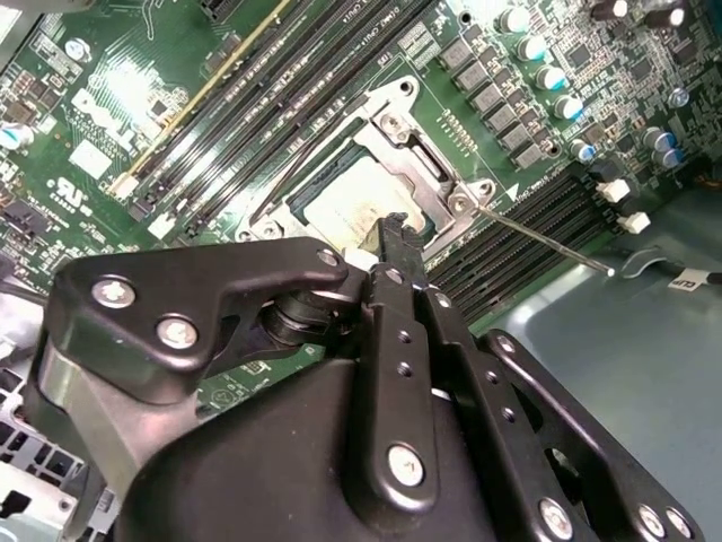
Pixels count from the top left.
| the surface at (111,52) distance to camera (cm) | 16.5 |
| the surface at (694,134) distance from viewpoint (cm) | 18.9 |
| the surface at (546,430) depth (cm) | 10.5 |
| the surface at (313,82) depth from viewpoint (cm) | 17.1 |
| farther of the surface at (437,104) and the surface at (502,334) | surface at (437,104) |
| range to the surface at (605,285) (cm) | 20.5 |
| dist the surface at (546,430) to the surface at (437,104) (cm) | 12.8 |
